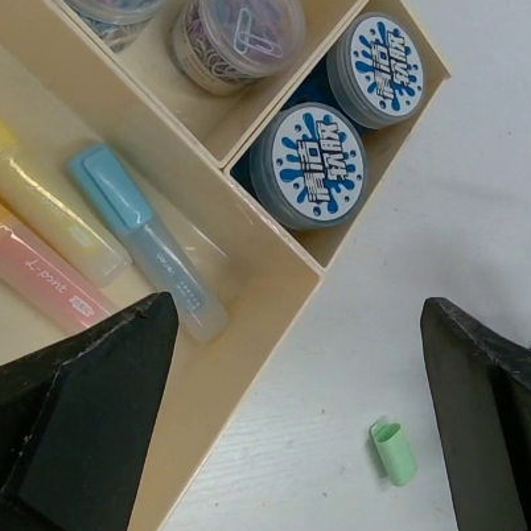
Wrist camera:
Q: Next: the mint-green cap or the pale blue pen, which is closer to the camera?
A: the pale blue pen
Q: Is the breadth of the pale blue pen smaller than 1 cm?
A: no
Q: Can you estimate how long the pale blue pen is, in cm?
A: about 11.6 cm
